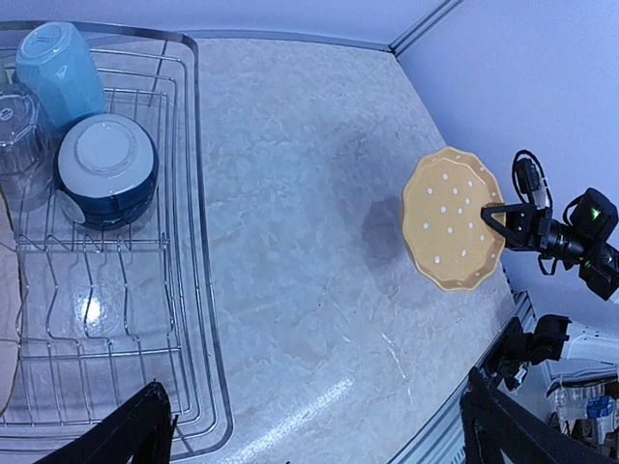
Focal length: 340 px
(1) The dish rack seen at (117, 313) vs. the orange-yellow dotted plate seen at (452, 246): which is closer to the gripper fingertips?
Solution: The dish rack
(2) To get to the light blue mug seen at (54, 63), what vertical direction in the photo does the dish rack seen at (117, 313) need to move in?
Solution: Up
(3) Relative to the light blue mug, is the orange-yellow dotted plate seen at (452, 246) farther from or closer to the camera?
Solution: Farther
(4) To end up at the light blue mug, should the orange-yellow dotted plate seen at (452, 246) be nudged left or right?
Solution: Left
